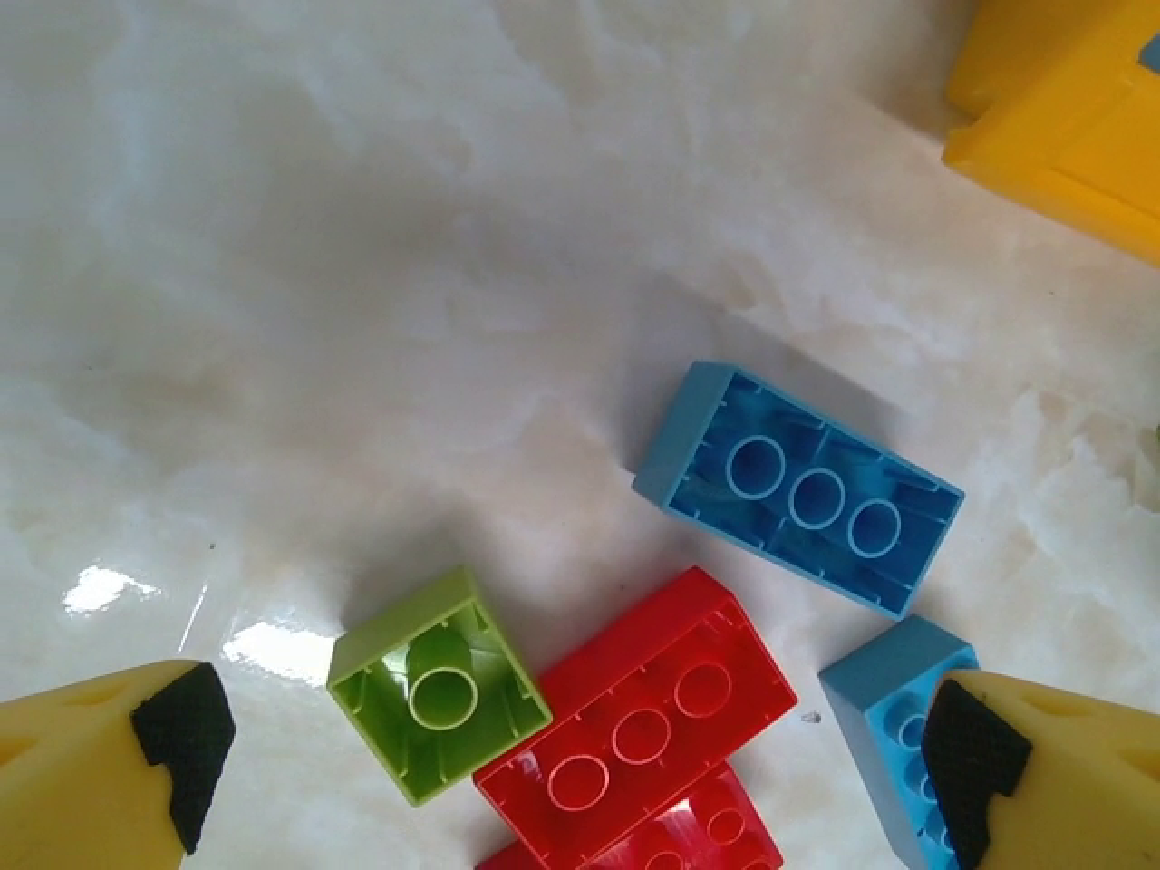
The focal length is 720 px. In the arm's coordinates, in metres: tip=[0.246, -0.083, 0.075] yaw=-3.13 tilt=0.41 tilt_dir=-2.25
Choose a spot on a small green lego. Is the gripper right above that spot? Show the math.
Small green lego: pixel (428, 680)
Spot straight below the gripper: (493, 557)
Gap right in the image ≈ -0.015 m
Gap up in the image ≈ -0.021 m
Image right, in the arm's axes = (cos(yaw), sin(yaw)) = (cos(-3.13), sin(-3.13)) = (-1.000, -0.012)
Image up, in the arm's axes = (-sin(yaw), cos(yaw)) = (0.012, -1.000)
Move = gap right * image right + gap up * image up = -0.015 * (-1.000, -0.012) + (-0.021) * (0.012, -1.000) = (0.015, 0.021) m
New position = tip + move = (0.246, -0.083) + (0.015, 0.021) = (0.261, -0.062) m
Distance to move = sqrt(0.015^2 + 0.021^2) = 0.026 m
Lined up (within 0.02 m)? 0.026 >= 0.02, so no
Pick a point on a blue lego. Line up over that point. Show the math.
Blue lego: pixel (747, 463)
Spot straight below the gripper: (493, 557)
Gap right in the image ≈ 0.051 m
Gap up in the image ≈ 0.022 m
Image right, in the arm's axes = (cos(yaw), sin(yaw)) = (cos(-3.13), sin(-3.13)) = (-1.000, -0.012)
Image up, in the arm's axes = (-sin(yaw), cos(yaw)) = (0.012, -1.000)
Move = gap right * image right + gap up * image up = 0.051 * (-1.000, -0.012) + 0.022 * (0.012, -1.000) = (-0.051, -0.023) m
New position = tip + move = (0.246, -0.083) + (-0.051, -0.023) = (0.195, -0.106) m
Distance to move = sqrt((-0.051)^2 + (-0.023)^2) = 0.056 m
Lined up before moving (within 0.02 m)? 0.056 >= 0.02, so no
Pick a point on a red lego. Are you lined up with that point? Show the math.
Red lego: pixel (671, 689)
Spot straight below the gripper: (493, 557)
Gap right in the image ≈ 0.034 m
Gap up in the image ≈ -0.024 m
Image right, in the arm's axes = (cos(yaw), sin(yaw)) = (cos(-3.13), sin(-3.13)) = (-1.000, -0.012)
Image up, in the arm's axes = (-sin(yaw), cos(yaw)) = (0.012, -1.000)
Move = gap right * image right + gap up * image up = 0.034 * (-1.000, -0.012) + (-0.024) * (0.012, -1.000) = (-0.034, 0.024) m
New position = tip + move = (0.246, -0.083) + (-0.034, 0.024) = (0.212, -0.059) m
Distance to move = sqrt((-0.034)^2 + 0.024^2) = 0.042 m
Lined up (within 0.02 m)? 0.042 >= 0.02, so no
